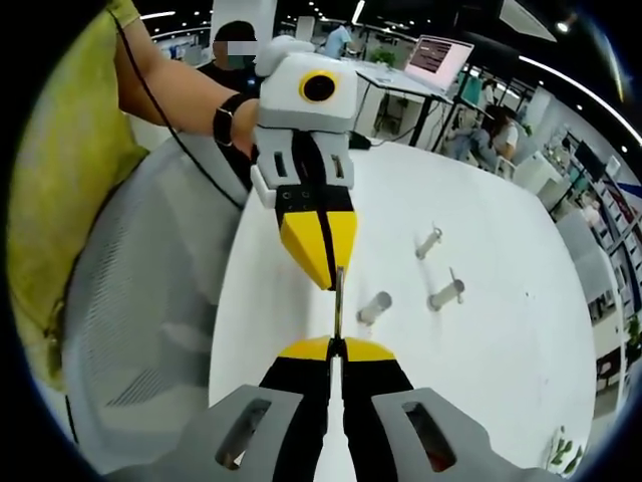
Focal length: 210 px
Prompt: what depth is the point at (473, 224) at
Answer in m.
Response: 0.407

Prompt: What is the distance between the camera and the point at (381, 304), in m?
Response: 0.205

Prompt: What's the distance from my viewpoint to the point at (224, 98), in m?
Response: 0.195

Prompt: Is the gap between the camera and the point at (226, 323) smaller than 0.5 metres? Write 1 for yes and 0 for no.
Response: 1

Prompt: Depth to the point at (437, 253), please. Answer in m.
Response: 0.339

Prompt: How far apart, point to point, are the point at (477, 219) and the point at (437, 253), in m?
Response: 0.202

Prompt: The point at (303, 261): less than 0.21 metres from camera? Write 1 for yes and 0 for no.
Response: 1

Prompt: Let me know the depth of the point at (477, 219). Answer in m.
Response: 0.422

